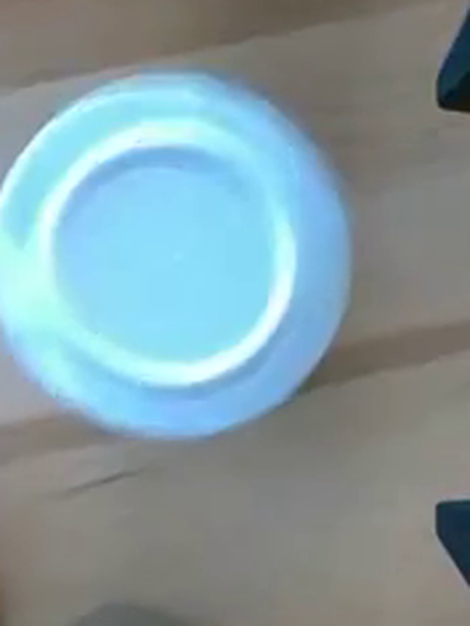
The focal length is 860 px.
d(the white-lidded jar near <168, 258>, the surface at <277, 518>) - 127 millimetres.
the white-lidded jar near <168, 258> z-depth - 109 millimetres.
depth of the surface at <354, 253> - 220 millimetres.
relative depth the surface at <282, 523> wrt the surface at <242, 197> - 110 millimetres.
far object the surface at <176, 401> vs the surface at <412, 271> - The surface at <412, 271>.
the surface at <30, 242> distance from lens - 109 millimetres.
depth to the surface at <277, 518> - 219 millimetres.
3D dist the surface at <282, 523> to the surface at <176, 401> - 118 millimetres.
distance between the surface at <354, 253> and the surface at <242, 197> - 114 millimetres.
